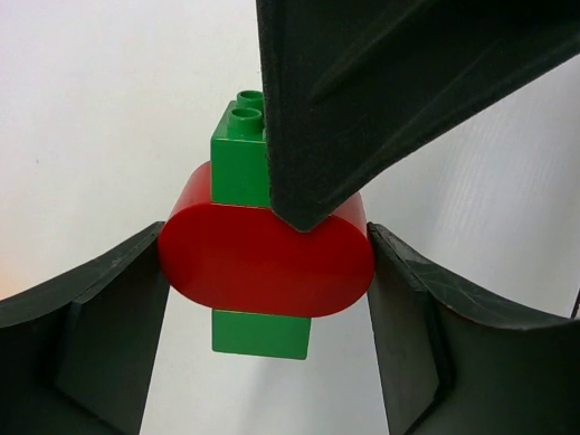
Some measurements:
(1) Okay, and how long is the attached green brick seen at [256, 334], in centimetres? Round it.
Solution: 3 centimetres
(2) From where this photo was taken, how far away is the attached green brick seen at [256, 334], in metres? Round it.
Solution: 0.14 metres
